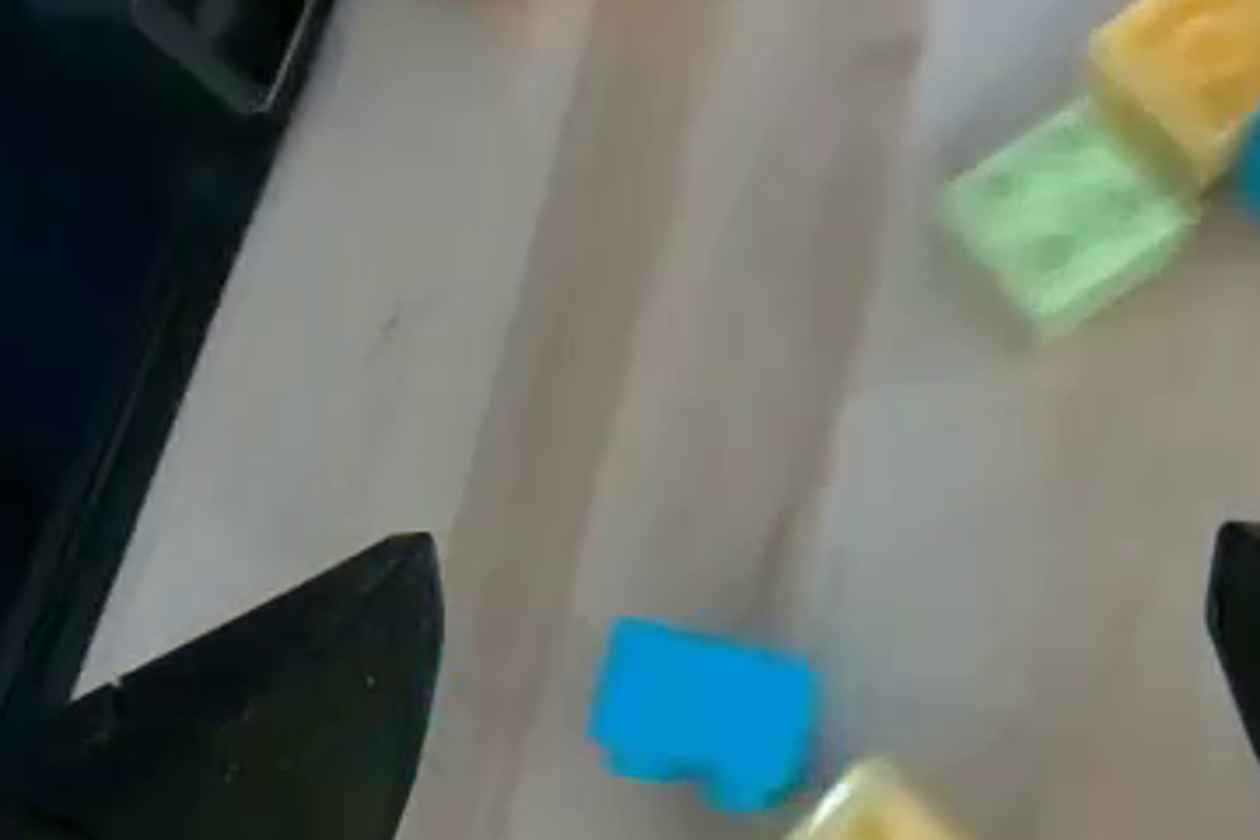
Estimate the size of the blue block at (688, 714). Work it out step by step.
Physical size ≈ 3.4 cm
Endpoints: (595, 691), (809, 745)
Size in pixels = √((809 − 595)² + (745 − 691)²) = 221 px
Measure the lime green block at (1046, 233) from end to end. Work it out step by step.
Physical size ≈ 3.3 cm
Endpoints: (994, 277), (1137, 158)
Size in pixels = √((1137 − 994)² + (277 − 158)²) = 186 px
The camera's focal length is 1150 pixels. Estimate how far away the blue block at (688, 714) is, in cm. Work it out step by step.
Depth = focal length × physical size / size in pixels = 1150 × 3.4 / 221 = 17.7 cm
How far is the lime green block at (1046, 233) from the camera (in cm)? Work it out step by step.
Depth = focal length × physical size / size in pixels = 1150 × 3.3 / 186 = 20.4 cm
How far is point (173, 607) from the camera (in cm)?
22.9
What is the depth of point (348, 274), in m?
0.247
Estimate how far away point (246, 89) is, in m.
0.242
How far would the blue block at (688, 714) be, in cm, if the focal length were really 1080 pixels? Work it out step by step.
Depth = focal length × physical size / size in pixels = 1080 × 3.4 / 221 = 16.6 cm
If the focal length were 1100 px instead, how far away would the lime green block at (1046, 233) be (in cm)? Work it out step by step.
Depth = focal length × physical size / size in pixels = 1100 × 3.3 / 186 = 19.5 cm
